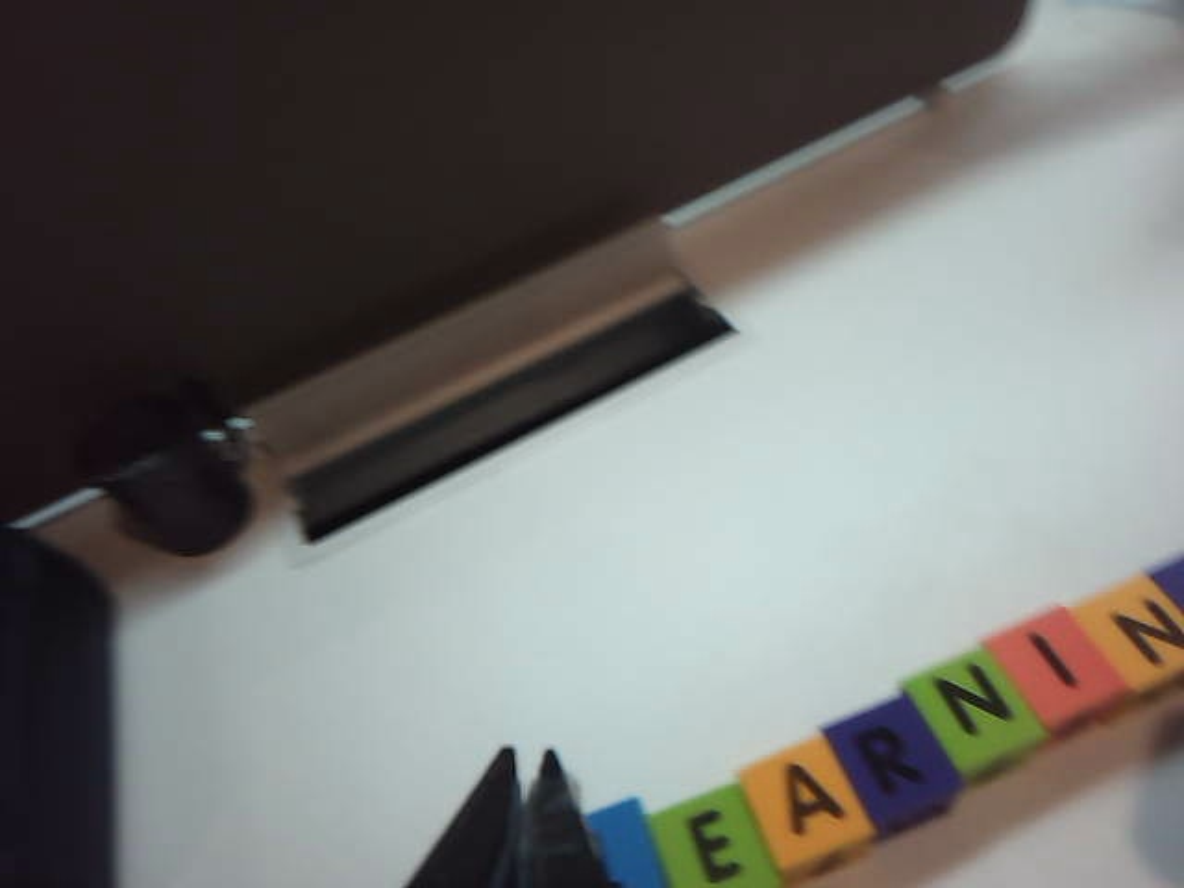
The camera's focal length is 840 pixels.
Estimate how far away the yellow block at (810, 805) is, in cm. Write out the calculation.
Actual size ≈ 4.8 cm
Edge pixels: (762, 829), (850, 786)
Size in the image = sqrt((850 - 762)^2 + (829 - 786)^2) = 98 px
Depth = focal length * actual size / size in the image = 840 * 4.8 / 98 = 41.1 cm
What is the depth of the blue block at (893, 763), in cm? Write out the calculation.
Actual size ≈ 4.8 cm
Edge pixels: (854, 785), (937, 740)
Size in the image = sqrt((937 - 854)^2 + (785 - 740)^2) = 94 px
Depth = focal length * actual size / size in the image = 840 * 4.8 / 94 = 42.9 cm
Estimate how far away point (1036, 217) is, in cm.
70.0
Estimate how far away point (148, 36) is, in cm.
44.7
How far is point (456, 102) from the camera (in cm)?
56.1
